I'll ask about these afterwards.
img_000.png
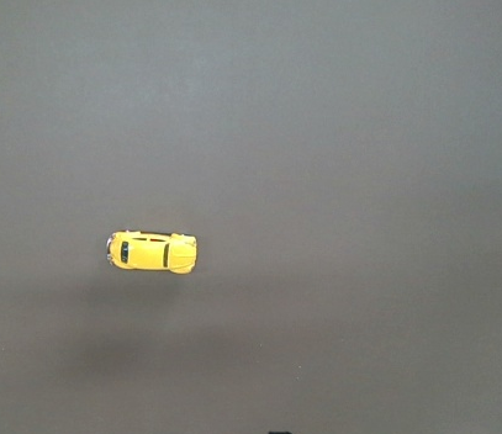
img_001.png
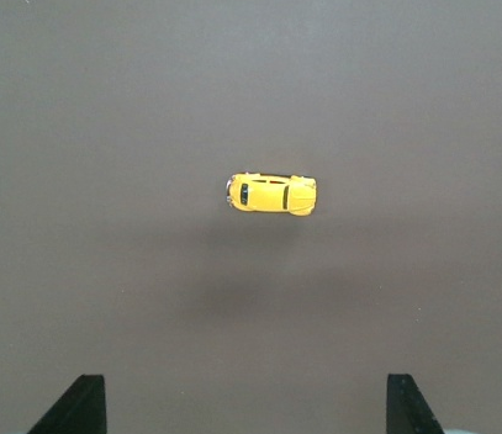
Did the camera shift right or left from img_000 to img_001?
Left.
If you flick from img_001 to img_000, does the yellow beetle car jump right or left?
Left.
